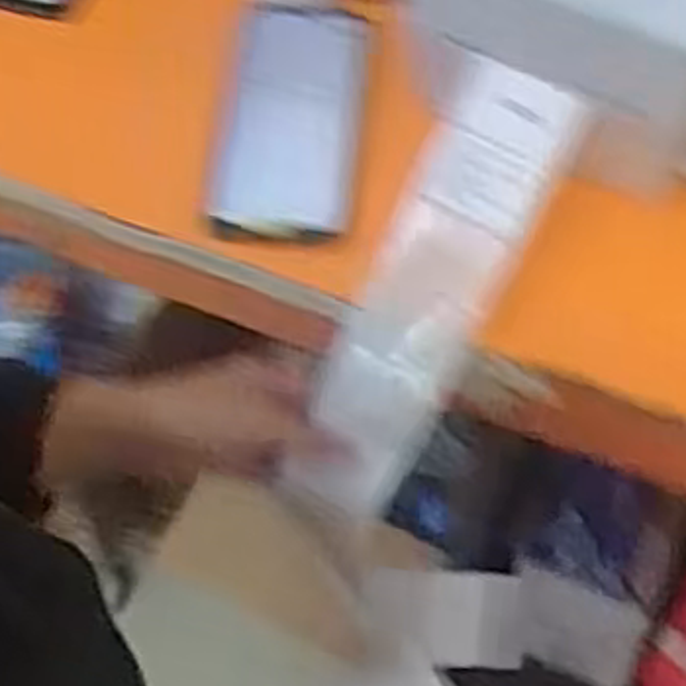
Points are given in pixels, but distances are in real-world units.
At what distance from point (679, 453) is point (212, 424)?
0.837ft

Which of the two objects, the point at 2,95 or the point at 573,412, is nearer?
the point at 573,412

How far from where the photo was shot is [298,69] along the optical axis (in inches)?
29.10

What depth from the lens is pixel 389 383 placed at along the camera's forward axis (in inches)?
26.32

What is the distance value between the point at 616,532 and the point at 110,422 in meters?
0.538

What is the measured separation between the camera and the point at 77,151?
2.402 feet

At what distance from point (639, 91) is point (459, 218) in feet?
0.385

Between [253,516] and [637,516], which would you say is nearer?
[637,516]

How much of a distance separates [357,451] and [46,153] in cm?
25.4

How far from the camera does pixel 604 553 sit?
1.014 metres

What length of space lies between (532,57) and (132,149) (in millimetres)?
239

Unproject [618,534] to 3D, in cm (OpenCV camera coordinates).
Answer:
(23.2, 16.1, 100.9)

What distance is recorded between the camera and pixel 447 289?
0.659 metres

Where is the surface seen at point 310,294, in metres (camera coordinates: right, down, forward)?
(-0.017, -0.027, 0.695)

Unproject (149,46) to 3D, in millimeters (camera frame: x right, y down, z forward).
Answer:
(-116, -180, 775)

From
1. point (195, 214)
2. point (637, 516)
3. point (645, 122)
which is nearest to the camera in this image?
point (645, 122)

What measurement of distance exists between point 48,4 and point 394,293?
30.3 centimetres

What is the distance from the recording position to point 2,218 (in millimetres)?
764

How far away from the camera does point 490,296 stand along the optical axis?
2.154 feet

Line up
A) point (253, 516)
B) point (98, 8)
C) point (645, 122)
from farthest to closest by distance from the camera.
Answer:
point (253, 516) > point (98, 8) > point (645, 122)

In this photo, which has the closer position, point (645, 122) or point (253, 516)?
point (645, 122)

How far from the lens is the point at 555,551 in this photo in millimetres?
1030

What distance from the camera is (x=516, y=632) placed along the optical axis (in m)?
1.085
